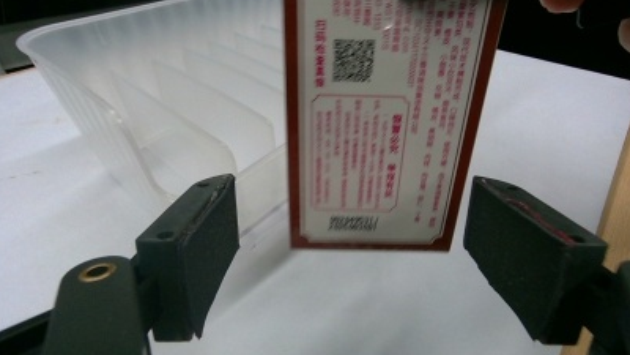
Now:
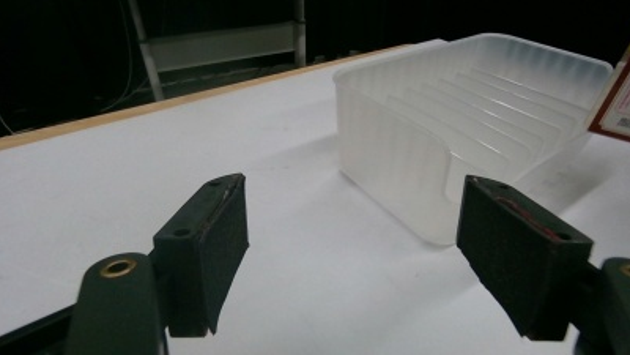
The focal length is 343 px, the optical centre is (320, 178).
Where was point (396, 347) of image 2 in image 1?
out of view
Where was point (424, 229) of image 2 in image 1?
hidden
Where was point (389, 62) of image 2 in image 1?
[139, 15]
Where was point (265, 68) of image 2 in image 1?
hidden
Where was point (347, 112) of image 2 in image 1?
[58, 88]
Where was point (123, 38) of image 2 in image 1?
out of view
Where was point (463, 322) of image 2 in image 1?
[215, 354]
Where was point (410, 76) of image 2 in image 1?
[185, 33]
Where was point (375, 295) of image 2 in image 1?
hidden
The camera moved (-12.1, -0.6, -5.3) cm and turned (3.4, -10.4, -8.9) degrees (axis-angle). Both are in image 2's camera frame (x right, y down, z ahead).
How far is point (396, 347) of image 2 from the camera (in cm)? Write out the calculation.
Match in image 1: out of view, so can't triangulate
Estimated depth ≈ 19.7 cm
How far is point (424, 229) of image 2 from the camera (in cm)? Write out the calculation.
Match in image 1: hidden, so can't triangulate
Estimated depth ≈ 25.0 cm
